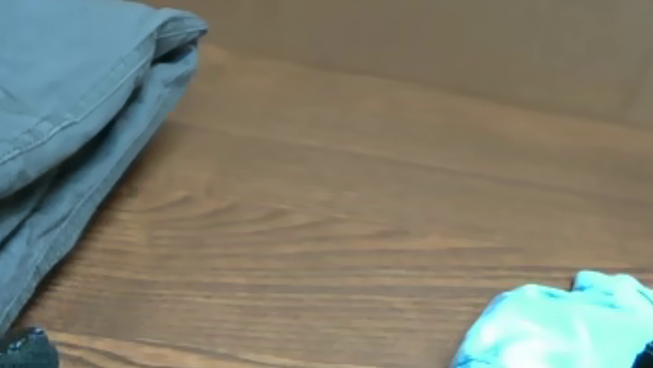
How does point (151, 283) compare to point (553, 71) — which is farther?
point (553, 71)

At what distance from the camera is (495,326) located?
326 millimetres

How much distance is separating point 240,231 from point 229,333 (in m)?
0.080

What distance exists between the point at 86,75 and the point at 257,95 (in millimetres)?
223

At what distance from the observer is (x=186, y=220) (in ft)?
1.219

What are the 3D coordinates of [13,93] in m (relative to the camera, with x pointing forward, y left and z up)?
(0.293, 0.150, 0.044)

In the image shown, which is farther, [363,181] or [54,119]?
[363,181]

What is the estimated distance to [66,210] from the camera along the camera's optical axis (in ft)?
0.962

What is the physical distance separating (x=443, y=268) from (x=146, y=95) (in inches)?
8.26

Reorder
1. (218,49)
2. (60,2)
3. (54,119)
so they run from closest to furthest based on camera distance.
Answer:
(54,119) < (60,2) < (218,49)

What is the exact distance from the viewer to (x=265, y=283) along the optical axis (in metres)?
0.341

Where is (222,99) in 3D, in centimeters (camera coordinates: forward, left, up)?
(51.1, 8.7, 7.2)

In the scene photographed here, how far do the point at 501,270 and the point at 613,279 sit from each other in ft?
0.244

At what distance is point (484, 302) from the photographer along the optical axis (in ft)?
1.194

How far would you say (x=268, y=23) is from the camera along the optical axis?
586 mm

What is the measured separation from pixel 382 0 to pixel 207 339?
15.18 inches

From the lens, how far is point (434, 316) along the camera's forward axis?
0.347 metres

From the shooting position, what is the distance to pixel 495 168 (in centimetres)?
50.6

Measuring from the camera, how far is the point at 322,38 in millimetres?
595

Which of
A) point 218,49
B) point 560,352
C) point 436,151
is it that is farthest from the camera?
point 218,49

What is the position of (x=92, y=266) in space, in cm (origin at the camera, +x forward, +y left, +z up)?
(32.7, 12.4, -4.4)

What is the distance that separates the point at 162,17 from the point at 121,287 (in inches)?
6.22

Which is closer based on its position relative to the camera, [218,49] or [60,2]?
[60,2]
